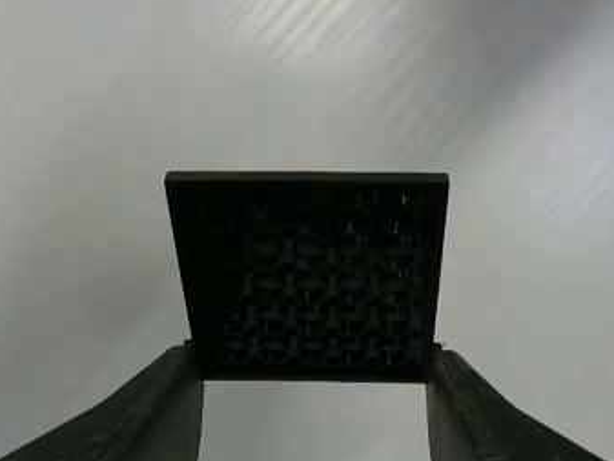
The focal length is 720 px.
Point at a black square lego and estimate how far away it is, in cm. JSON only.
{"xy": [310, 268], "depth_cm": 13.0}
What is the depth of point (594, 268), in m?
0.255
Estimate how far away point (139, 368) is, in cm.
24.2
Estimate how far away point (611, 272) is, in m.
0.256
